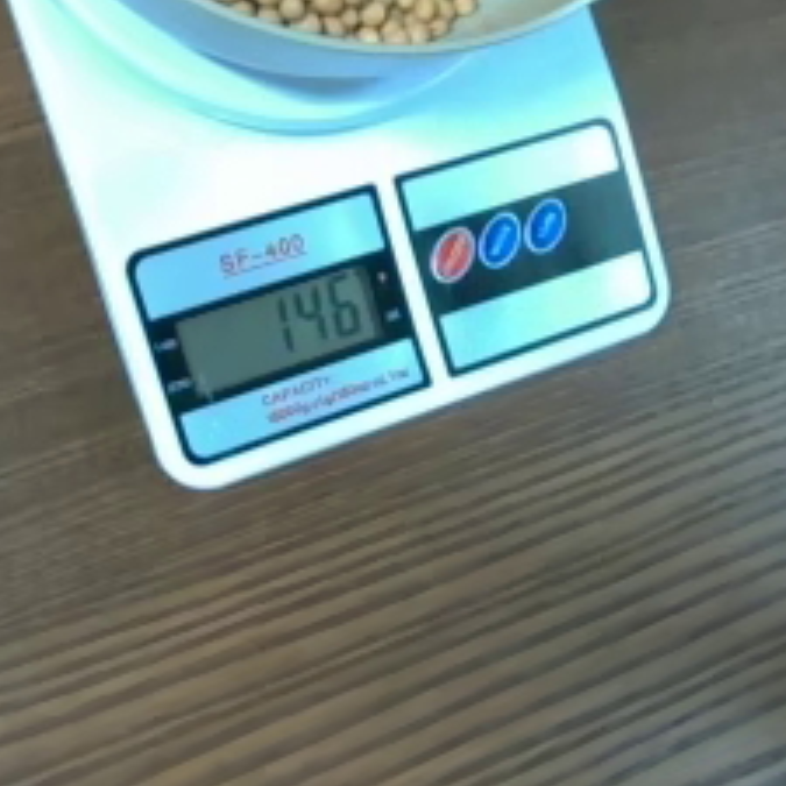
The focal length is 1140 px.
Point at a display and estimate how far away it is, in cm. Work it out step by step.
Position in the image: (295, 323)
Opposite edges: (190, 362), (371, 297)
Apparent size = sqrt((371 - 190)**2 + (362 - 297)**2) = 192 px
True size ~ 5.0 cm
Depth = focal length * true size / apparent size = 1140 * 5.0 / 192 = 29.7 cm
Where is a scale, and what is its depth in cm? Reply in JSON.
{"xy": [372, 239], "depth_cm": 29.8}
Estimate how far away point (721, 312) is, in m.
0.347
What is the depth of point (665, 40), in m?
0.352
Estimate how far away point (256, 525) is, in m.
0.301
